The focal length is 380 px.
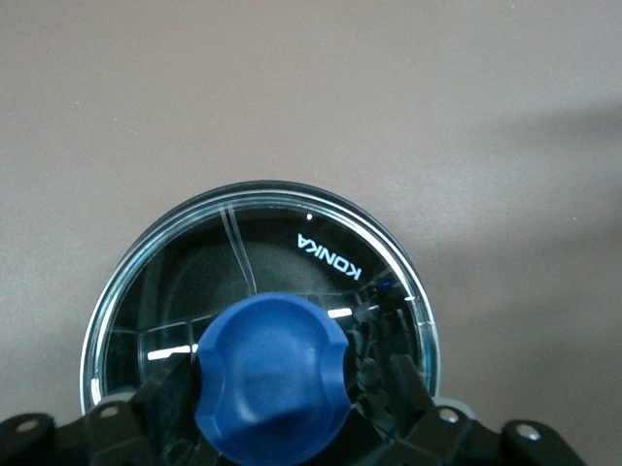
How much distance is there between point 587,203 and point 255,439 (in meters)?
0.32

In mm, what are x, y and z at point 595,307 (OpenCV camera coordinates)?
(223, 56, 297)

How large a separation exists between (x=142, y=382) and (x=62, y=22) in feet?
0.85

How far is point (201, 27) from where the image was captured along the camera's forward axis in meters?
0.28

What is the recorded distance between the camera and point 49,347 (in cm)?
24.6

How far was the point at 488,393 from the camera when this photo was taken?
0.28 meters

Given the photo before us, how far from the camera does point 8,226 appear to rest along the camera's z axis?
25.1 cm

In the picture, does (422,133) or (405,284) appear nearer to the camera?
(405,284)

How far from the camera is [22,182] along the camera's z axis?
0.837 feet

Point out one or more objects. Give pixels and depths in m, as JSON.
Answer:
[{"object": "blue knob", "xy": [272, 374], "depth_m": 0.138}]

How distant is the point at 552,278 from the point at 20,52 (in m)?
0.43

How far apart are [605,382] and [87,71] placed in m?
0.45

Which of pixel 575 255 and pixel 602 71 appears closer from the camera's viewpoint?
pixel 575 255

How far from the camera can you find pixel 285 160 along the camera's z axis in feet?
0.91

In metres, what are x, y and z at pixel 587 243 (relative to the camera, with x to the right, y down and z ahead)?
(0.221, 0.005, 0.301)

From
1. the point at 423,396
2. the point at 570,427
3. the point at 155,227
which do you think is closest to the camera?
the point at 423,396

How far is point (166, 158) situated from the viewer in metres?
0.27

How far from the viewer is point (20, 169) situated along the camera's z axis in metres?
0.26
